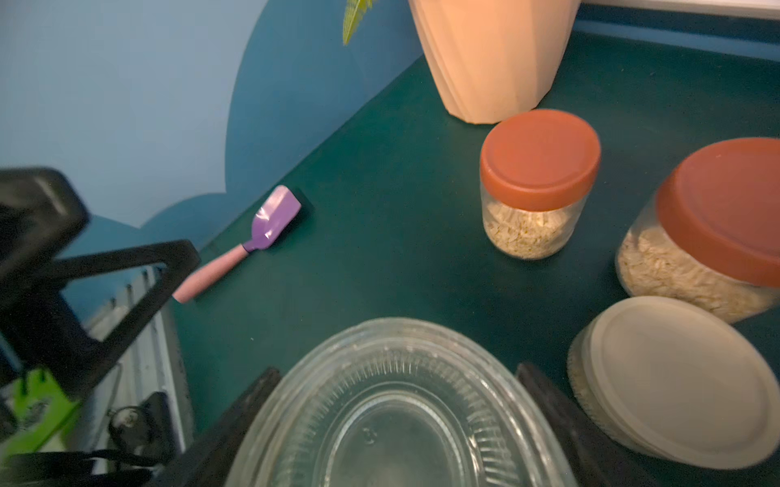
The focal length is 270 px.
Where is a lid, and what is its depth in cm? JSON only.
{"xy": [540, 159], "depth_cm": 20.1}
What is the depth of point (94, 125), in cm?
34.7
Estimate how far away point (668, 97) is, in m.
0.32
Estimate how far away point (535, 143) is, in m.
0.21
